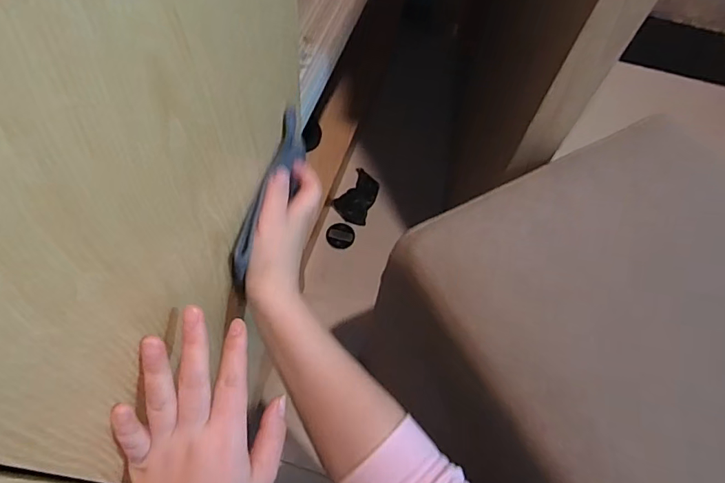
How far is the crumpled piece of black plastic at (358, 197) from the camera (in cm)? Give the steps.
Endpoints: (374, 178), (343, 220)
Actual size ≈ 11.2 cm
Apparent size = √((374 - 343)² + (220 - 178)²) = 52 px
Focal length ≈ 480 px
Distance = focal length × actual size / apparent size = 480 × 11.2 / 52 = 103.4 cm
